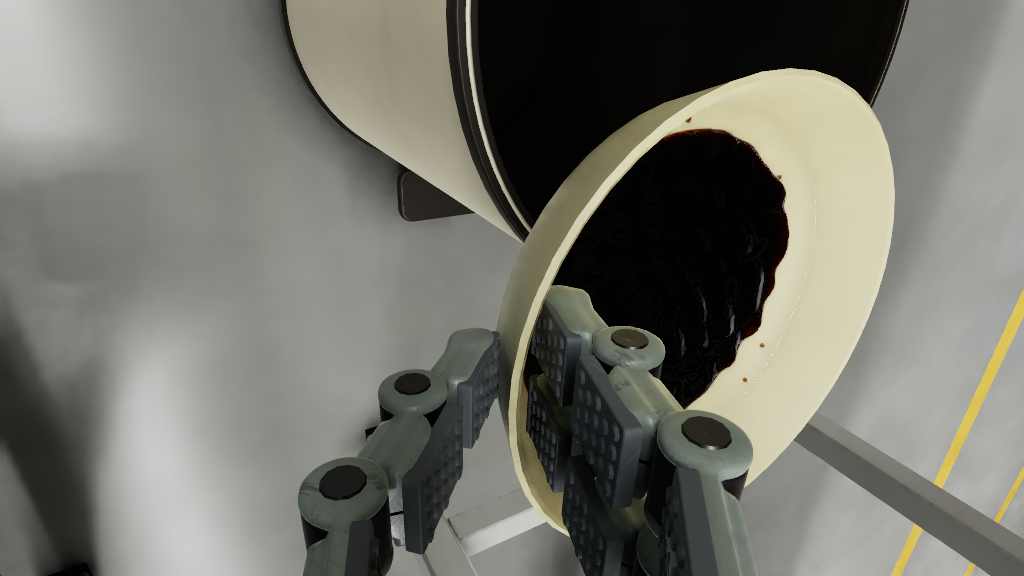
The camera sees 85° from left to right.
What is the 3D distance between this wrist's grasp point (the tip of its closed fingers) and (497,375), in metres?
0.005

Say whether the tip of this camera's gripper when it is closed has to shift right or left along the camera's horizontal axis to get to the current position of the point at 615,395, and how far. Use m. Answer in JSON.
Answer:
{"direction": "right", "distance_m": 0.018}

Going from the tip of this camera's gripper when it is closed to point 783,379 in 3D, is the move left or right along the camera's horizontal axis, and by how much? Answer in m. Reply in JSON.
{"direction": "right", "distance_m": 0.104}

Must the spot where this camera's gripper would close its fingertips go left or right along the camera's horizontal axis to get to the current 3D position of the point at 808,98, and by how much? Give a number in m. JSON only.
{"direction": "right", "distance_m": 0.079}

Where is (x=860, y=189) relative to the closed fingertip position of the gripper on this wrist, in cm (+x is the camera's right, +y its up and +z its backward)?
(11.2, 5.4, -3.8)

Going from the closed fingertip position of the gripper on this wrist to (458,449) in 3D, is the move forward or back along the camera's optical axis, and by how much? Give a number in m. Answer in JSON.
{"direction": "back", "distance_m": 0.027}

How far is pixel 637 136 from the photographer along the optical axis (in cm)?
12.6

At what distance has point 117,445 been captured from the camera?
1.697 ft

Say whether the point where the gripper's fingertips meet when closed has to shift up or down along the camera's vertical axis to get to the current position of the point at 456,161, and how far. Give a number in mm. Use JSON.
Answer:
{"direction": "up", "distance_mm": 75}

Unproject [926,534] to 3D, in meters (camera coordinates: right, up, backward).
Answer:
(1.541, -0.917, -2.084)

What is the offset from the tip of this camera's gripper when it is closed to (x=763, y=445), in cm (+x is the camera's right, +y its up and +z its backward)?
(9.4, -3.7, -6.8)

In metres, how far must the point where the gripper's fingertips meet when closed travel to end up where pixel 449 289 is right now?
0.49

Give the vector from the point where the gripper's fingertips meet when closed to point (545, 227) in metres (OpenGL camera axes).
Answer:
(0.007, 0.037, 0.010)

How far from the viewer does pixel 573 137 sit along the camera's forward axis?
470 millimetres

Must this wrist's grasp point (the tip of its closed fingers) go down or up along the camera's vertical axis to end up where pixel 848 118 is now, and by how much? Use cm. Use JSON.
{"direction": "up", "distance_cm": 7.1}

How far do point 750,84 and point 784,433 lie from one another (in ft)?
0.46

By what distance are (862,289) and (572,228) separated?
139 mm

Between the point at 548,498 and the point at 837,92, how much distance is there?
134 millimetres

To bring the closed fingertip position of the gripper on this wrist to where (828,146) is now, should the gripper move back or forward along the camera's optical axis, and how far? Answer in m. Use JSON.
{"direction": "forward", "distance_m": 0.030}

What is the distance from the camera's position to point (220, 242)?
49.2 cm
